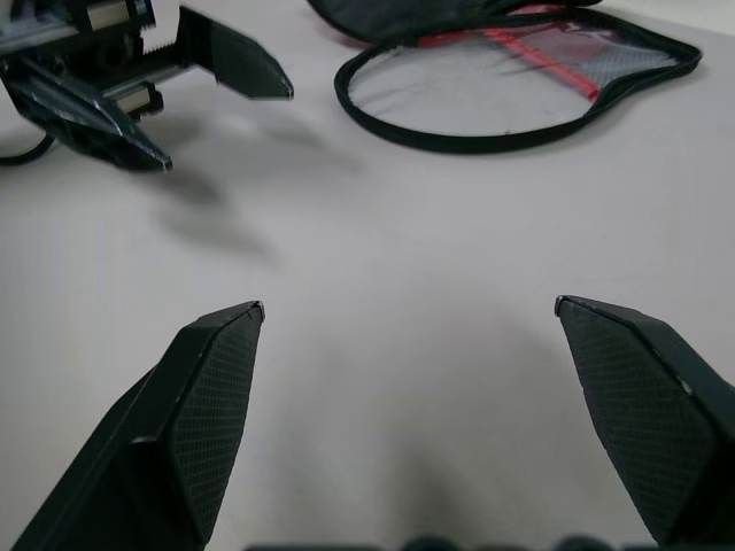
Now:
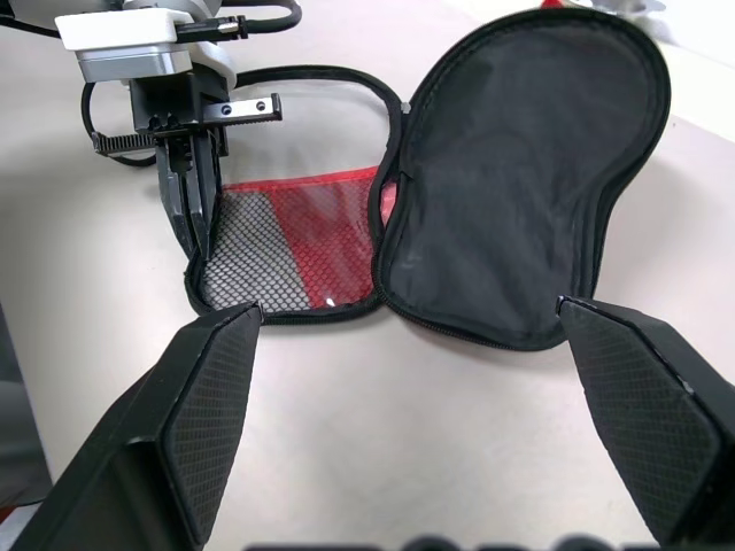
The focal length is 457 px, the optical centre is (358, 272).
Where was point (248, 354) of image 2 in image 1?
on the gripper
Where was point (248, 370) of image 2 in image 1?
on the gripper
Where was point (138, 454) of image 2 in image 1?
on the gripper
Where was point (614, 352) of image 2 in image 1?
on the gripper
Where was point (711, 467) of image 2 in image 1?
on the gripper
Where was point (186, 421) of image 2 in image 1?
on the gripper
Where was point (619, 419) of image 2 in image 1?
on the gripper
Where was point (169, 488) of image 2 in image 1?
on the gripper
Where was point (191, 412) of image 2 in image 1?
on the gripper
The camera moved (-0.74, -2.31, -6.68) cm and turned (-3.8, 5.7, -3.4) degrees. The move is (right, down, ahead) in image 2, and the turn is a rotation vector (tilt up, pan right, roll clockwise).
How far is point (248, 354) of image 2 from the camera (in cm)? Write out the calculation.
In image 1: it moves with the camera, so can't triangulate
Estimated depth ≈ 9.6 cm
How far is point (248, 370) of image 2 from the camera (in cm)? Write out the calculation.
In image 1: it moves with the camera, so can't triangulate
Estimated depth ≈ 9.6 cm
